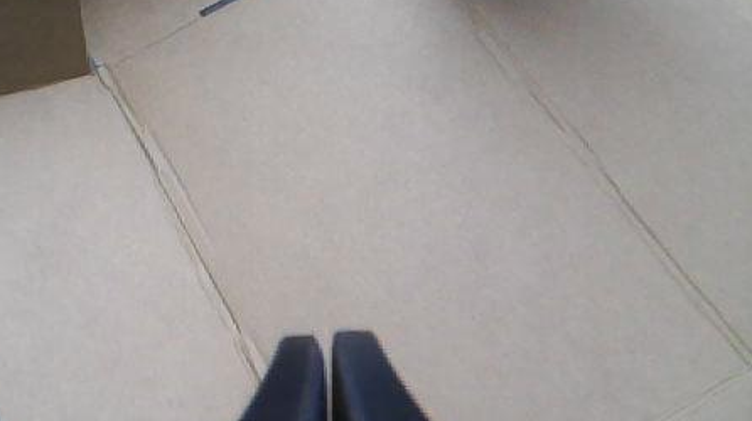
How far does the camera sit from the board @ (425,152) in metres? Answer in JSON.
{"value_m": 0.412}
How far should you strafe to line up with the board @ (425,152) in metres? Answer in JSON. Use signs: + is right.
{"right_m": 0.055}
